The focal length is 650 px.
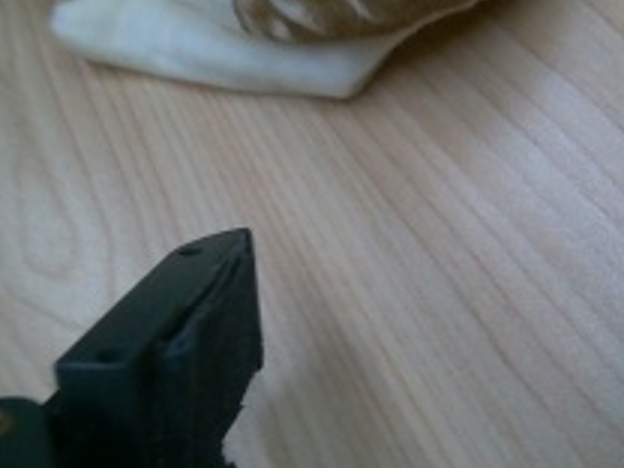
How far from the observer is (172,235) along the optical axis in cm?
12.8

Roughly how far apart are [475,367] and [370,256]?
0.089ft

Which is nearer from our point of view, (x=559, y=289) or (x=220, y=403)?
(x=220, y=403)

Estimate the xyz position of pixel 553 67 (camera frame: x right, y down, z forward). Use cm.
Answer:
(4.9, -3.4, 12.6)

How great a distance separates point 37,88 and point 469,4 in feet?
0.309

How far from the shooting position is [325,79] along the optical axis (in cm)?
13.2

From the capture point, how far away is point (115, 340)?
0.221ft

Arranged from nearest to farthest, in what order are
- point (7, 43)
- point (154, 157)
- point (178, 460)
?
point (178, 460) < point (154, 157) < point (7, 43)

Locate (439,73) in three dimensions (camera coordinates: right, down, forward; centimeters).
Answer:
(2.6, -3.3, 13.2)

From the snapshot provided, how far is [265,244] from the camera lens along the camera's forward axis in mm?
123

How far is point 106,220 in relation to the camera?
13.3 centimetres

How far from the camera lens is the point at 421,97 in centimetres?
13.0

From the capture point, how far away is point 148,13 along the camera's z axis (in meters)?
0.145

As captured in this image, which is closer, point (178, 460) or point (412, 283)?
point (178, 460)

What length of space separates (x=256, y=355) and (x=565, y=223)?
0.189ft

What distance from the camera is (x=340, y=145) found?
129 mm

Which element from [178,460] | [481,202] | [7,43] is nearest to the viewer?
[178,460]

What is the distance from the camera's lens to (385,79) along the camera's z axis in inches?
5.28

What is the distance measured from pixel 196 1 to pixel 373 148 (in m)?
0.049

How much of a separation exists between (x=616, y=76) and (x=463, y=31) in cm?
3.4

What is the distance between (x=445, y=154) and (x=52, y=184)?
0.077 meters

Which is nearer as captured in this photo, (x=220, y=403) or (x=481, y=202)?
(x=220, y=403)

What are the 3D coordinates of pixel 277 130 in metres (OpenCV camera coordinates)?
(-0.006, -0.021, 0.134)
